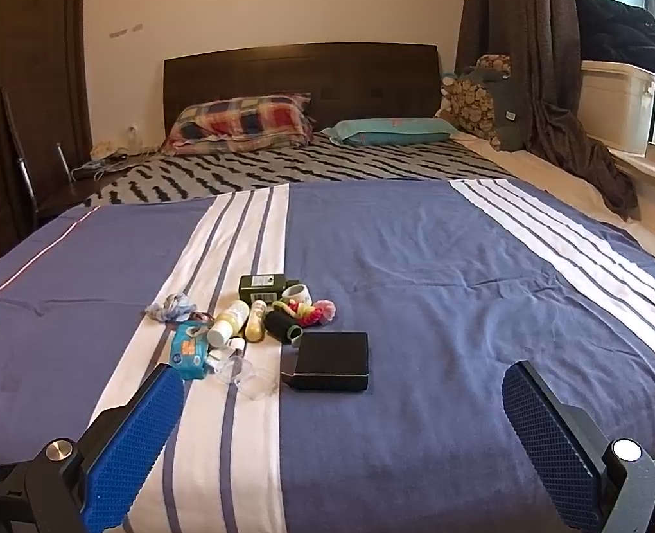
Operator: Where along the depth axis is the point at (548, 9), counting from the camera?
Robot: Its depth is about 106.7 cm.
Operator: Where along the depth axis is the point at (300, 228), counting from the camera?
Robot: Its depth is about 76.8 cm.
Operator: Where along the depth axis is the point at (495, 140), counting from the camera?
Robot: Its depth is about 150.1 cm.
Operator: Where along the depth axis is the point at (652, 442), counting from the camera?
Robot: Its depth is about 28.0 cm.
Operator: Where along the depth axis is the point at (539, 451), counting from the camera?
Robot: Its depth is about 8.3 cm.
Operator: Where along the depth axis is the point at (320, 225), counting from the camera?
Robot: Its depth is about 77.9 cm.
